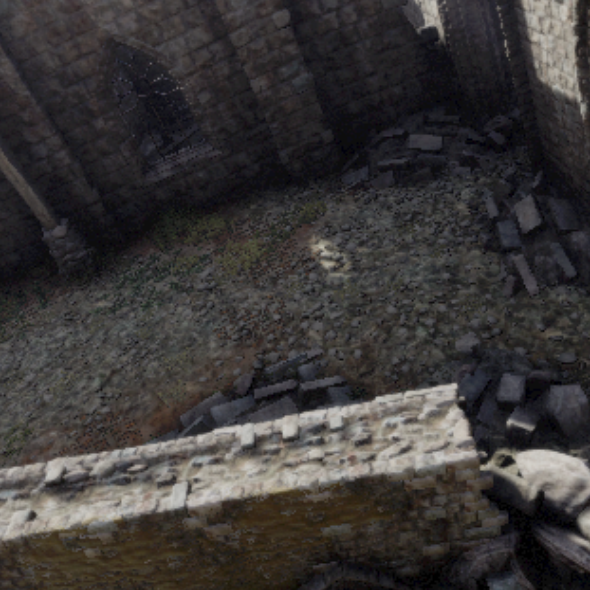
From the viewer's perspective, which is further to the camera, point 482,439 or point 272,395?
point 272,395

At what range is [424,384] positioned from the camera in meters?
8.70

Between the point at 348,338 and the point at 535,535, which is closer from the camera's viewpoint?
the point at 535,535

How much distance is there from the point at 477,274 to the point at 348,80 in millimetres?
6153

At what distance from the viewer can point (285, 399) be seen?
28.9 ft

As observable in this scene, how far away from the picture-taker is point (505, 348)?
866 cm

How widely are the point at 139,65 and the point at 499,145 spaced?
14.9 m

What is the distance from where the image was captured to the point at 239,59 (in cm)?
1269

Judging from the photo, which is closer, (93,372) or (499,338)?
(499,338)

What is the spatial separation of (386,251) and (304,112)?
4.42 m

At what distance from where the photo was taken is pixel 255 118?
45.2 ft

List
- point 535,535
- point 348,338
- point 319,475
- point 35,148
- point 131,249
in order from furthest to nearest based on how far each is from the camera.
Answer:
point 131,249 → point 35,148 → point 348,338 → point 535,535 → point 319,475

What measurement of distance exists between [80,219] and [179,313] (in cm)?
460

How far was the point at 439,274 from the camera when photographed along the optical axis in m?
10.1

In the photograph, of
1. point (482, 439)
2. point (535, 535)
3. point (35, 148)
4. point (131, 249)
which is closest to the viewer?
point (535, 535)

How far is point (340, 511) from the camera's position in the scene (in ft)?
19.7

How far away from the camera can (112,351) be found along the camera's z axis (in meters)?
11.3

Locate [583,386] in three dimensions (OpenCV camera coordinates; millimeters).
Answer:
(3806, 1158, 7866)

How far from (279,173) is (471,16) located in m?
5.64

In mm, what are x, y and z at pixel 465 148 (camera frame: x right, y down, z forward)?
(3767, -3240, 12768)

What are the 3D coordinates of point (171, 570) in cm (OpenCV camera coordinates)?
(-118, 266, 644)

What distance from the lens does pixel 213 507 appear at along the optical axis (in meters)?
5.87

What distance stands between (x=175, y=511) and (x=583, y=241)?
22.9ft
